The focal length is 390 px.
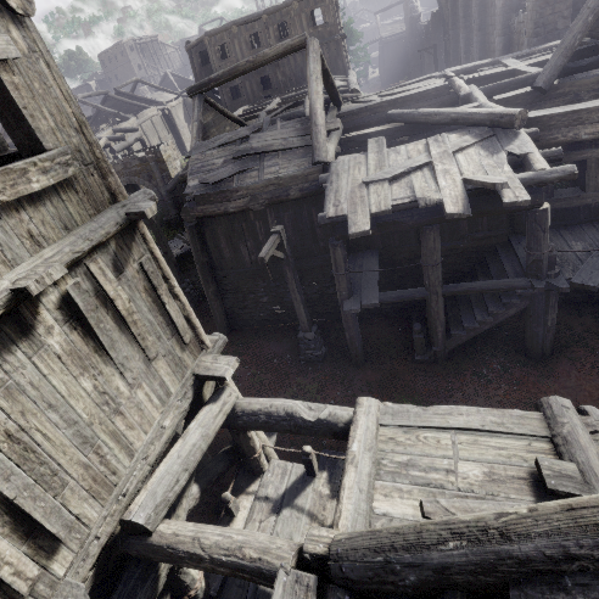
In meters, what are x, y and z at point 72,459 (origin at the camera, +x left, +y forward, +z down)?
(2.50, 4.14, 1.75)

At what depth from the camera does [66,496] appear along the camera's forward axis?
405 cm

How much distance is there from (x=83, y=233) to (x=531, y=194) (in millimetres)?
8863

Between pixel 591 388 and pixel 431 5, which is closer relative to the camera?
pixel 591 388

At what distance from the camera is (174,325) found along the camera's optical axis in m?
5.91

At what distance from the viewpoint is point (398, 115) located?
12.6 metres

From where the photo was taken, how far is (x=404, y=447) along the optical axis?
196 inches

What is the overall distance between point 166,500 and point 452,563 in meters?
3.19

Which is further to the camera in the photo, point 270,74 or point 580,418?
point 270,74

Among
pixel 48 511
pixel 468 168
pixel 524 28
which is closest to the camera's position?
pixel 48 511

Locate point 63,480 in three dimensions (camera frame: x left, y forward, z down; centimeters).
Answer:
(253, 403, 193)

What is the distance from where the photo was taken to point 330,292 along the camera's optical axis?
1367 cm

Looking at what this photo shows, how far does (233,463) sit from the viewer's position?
7.31m

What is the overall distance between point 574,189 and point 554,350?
14.2ft

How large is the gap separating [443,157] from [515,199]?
7.26ft

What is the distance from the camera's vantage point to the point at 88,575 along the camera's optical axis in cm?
417

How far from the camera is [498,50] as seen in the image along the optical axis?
73.1 ft

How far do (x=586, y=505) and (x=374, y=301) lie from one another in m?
8.15

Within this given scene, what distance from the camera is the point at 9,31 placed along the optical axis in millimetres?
3696

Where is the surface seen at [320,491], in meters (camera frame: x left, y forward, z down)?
(-0.37, 7.69, 3.66)

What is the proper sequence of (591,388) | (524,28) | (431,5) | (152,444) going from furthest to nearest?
(431,5) → (524,28) → (591,388) → (152,444)

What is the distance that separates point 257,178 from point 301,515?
9133 millimetres

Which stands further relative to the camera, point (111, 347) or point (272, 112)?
point (272, 112)
